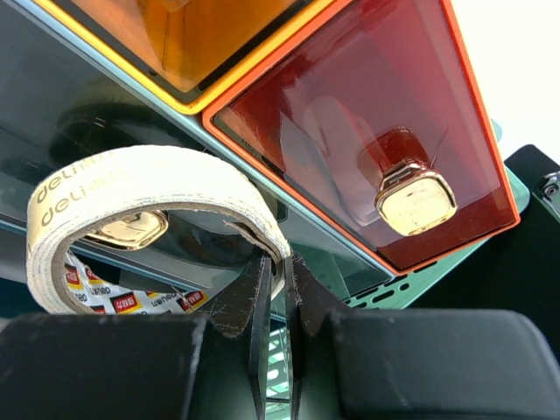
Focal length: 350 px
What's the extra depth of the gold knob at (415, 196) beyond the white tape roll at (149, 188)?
4 cm farther.
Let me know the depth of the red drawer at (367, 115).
Roughly 11 cm from the viewpoint.
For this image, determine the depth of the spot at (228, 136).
It's roughly 11 cm from the lens.
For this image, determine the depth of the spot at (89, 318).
I'd estimate 3 cm.
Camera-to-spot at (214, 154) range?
It's roughly 11 cm from the lens.
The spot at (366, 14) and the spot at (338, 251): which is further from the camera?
The spot at (338, 251).
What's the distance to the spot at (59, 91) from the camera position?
The spot at (59, 91) sits about 9 cm away.
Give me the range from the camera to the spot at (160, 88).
Looks like 9 cm.
